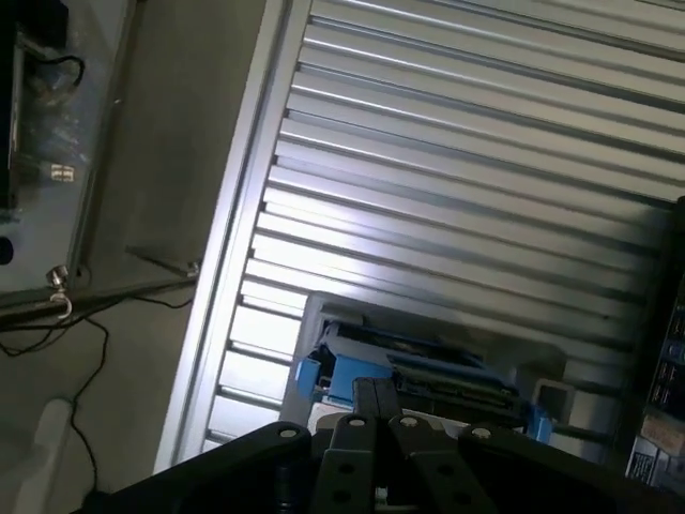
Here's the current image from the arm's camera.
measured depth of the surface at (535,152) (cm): 34.1
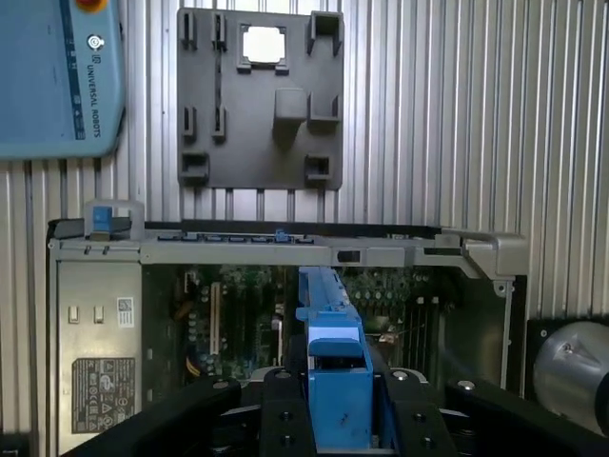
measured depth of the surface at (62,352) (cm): 30.3
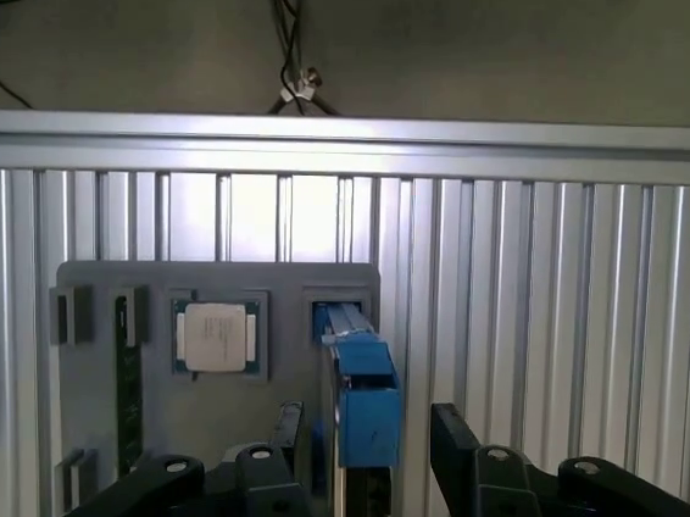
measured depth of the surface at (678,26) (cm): 118.3
